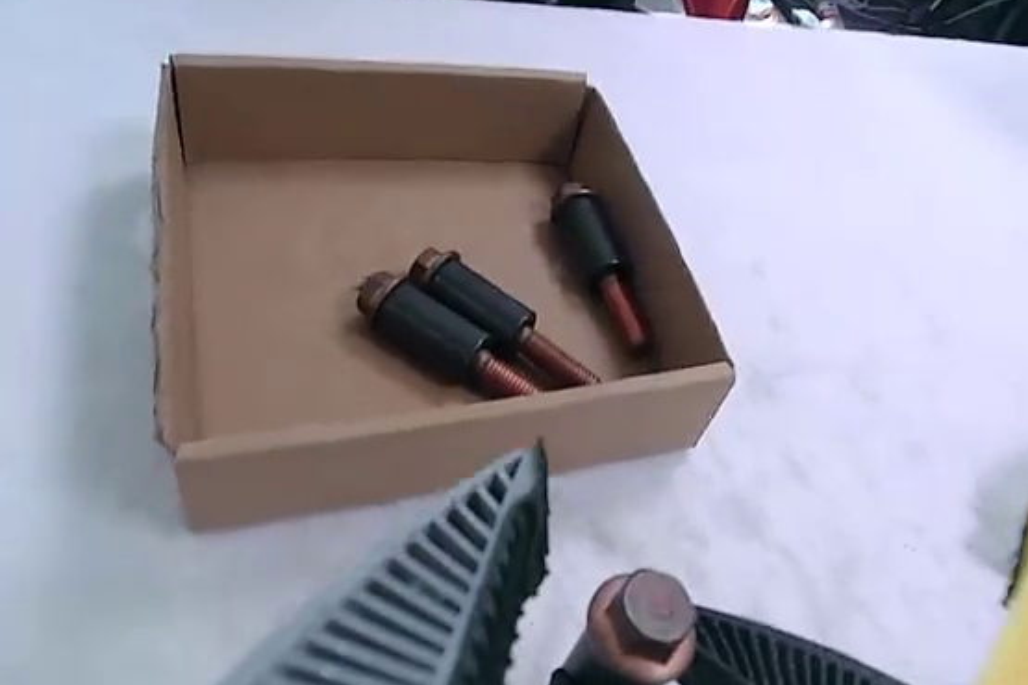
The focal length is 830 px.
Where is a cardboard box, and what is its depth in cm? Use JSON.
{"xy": [310, 174], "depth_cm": 30.2}
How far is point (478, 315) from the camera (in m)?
0.260
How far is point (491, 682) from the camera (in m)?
0.091
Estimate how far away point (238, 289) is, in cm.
26.3
